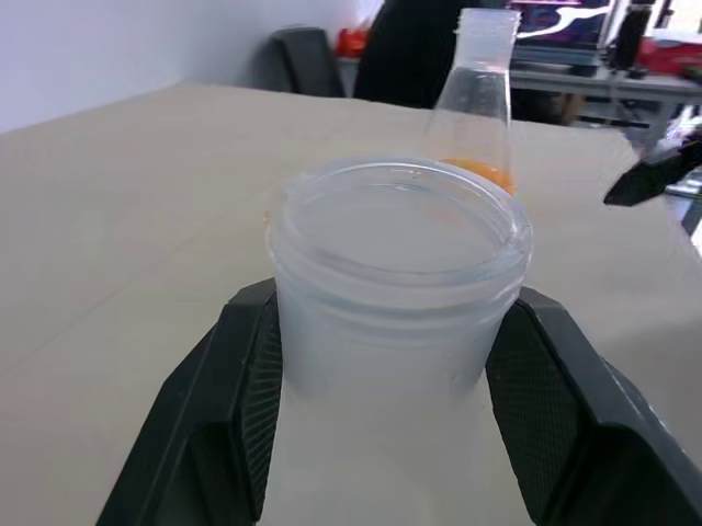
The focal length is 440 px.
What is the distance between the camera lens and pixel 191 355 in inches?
2.60

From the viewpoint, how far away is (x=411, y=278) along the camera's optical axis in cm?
6.5

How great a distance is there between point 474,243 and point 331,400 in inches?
1.62

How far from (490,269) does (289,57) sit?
1140 mm

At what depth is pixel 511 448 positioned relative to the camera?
0.077 m

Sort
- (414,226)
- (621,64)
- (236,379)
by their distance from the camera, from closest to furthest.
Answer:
(236,379), (414,226), (621,64)

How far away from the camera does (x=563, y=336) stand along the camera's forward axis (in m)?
0.069

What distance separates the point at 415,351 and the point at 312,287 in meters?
0.020

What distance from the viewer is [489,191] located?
0.093m

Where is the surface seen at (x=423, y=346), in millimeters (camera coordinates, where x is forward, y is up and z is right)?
(72, -14, 12)

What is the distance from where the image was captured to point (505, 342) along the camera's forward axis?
0.081m

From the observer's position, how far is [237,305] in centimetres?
7.8

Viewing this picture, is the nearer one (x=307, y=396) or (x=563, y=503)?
(x=563, y=503)

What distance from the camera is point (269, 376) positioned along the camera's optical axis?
2.93 inches

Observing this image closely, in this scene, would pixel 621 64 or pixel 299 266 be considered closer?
pixel 299 266

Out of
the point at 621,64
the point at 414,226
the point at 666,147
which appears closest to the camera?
the point at 414,226

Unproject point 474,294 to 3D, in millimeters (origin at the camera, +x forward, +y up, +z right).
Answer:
(67, -5, 19)

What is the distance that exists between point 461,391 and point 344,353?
2.7cm

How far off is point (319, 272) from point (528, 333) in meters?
0.037

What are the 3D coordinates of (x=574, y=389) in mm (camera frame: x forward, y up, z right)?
(60, -18, 31)

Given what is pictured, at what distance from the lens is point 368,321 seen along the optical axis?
0.068 m

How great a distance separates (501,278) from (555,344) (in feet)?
0.042
